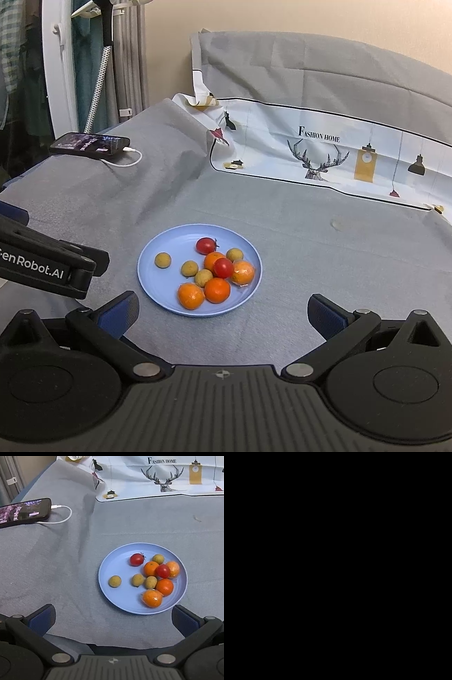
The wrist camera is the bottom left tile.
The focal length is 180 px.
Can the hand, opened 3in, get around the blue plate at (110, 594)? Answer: No.
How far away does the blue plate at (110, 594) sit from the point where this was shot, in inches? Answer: 14.6in.
